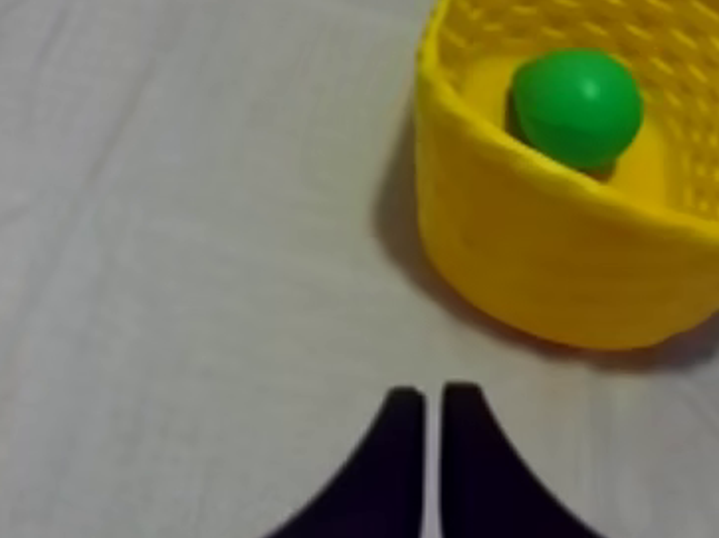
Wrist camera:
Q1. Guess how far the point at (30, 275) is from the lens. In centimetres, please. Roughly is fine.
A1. 29 centimetres

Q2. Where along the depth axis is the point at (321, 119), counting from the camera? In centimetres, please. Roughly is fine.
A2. 37 centimetres

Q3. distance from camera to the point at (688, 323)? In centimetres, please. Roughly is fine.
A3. 29 centimetres

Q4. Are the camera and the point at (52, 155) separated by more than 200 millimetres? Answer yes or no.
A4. Yes

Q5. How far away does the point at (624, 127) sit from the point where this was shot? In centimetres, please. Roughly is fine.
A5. 34 centimetres

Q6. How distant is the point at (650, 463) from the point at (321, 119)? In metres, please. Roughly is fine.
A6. 0.22 metres

